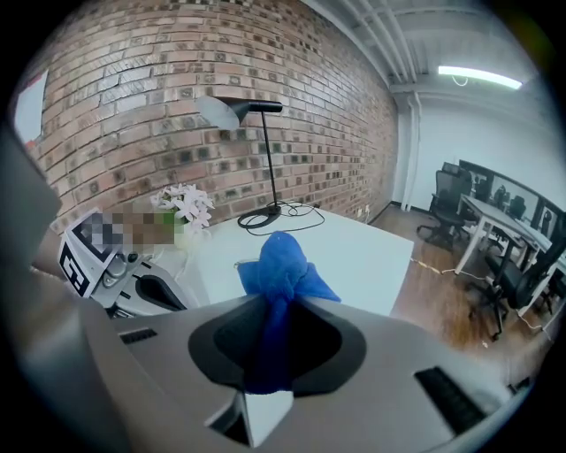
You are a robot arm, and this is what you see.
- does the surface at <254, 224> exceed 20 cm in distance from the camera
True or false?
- True.
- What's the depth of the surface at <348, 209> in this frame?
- 127 cm or so.
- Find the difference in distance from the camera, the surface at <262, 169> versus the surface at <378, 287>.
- It's 37 cm deeper.
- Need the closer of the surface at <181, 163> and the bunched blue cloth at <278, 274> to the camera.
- The bunched blue cloth at <278, 274>, I think.
